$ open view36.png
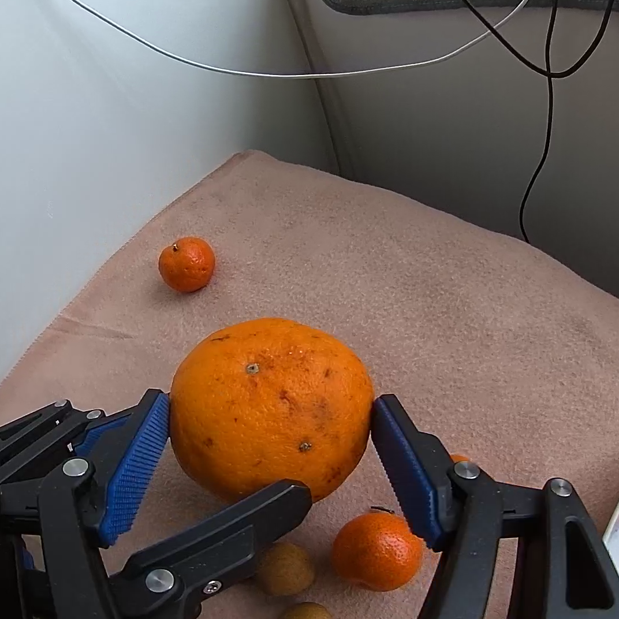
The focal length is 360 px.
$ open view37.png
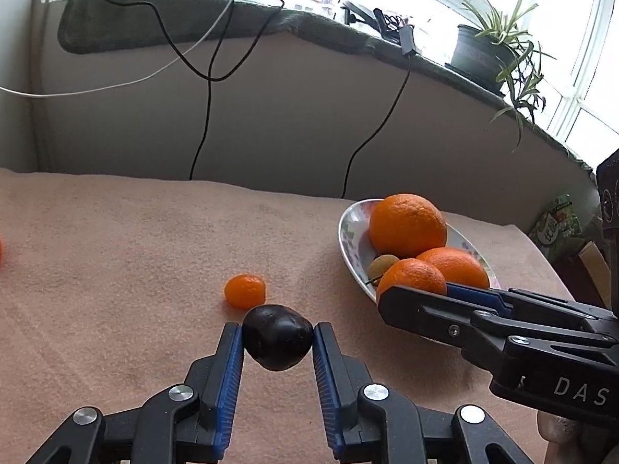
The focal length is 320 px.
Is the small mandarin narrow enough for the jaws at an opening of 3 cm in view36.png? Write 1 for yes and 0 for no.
0

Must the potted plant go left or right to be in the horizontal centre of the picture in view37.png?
left

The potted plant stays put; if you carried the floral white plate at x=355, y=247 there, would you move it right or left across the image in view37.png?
right

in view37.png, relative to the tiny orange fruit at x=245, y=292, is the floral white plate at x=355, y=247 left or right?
right

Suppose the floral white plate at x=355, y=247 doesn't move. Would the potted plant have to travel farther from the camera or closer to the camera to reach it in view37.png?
closer

